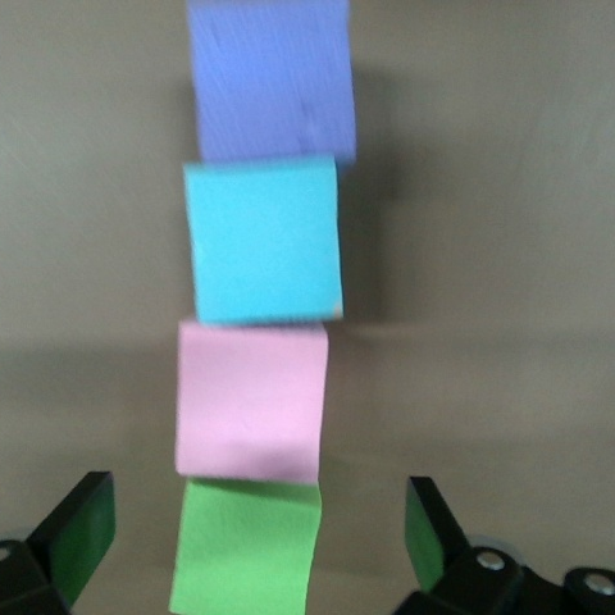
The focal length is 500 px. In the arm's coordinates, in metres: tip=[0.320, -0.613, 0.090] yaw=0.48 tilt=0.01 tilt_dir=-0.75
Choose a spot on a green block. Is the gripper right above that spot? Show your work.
Green block: pixel (246, 545)
Spot straight below the gripper: (266, 454)
Error right in the picture ≈ -0.010 m
Error up in the picture ≈ -0.040 m
Picture right, in the arm's axes = (cos(yaw), sin(yaw)) = (cos(0.48), sin(0.48)) = (0.887, 0.462)
Picture up, in the arm's axes = (-sin(yaw), cos(yaw)) = (-0.462, 0.887)
Move = error right × picture right + error up × picture up = -0.010 × (0.887, 0.462) + (-0.040) × (-0.462, 0.887) = (0.010, -0.040) m
Target = tip + move = (0.320, -0.613) + (0.010, -0.040) = (0.330, -0.653) m
Length of the move = √(0.010² + (-0.040)²) = 0.041 m
Lined up (within 0.02 m)? 0.041 ≥ 0.02, so no
